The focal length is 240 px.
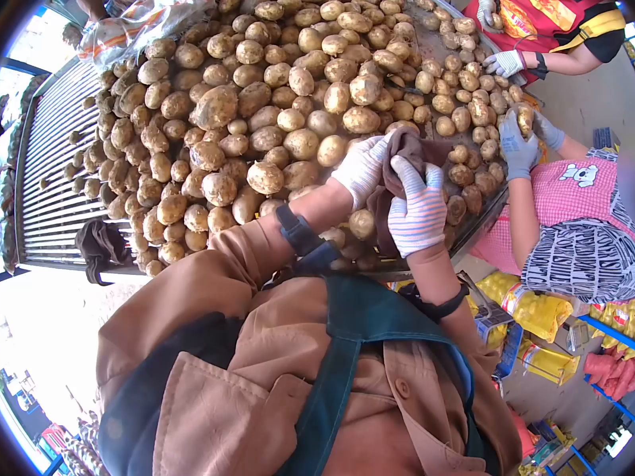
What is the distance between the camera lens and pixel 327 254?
342mm

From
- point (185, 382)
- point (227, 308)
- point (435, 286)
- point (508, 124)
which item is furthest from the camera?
point (508, 124)

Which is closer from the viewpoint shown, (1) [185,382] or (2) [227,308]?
(1) [185,382]

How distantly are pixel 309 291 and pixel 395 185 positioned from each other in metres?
0.174

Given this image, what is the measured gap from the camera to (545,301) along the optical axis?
0.952 meters

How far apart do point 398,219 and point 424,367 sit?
19.6 cm

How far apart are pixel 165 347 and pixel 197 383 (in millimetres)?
46

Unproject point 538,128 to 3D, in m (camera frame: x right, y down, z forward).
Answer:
(0.604, -0.307, 0.411)

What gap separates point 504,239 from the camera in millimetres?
512

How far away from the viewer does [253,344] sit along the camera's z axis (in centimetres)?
15.3

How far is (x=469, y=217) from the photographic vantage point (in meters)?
0.553

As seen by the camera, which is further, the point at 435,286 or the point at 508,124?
the point at 508,124

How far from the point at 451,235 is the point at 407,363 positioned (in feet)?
1.459

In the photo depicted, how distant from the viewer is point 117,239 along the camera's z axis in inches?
20.80

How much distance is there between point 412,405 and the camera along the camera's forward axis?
0.139 m

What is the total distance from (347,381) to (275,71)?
1.785 ft

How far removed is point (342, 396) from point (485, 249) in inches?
26.00

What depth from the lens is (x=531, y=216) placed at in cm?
36.1

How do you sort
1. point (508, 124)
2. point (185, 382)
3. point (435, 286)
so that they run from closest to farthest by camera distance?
point (185, 382), point (435, 286), point (508, 124)

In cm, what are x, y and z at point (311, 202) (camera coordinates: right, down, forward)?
(-0.9, -4.7, 32.2)

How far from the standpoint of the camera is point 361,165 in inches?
12.04

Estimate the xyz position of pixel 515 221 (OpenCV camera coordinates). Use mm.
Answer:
(417, -35, 388)
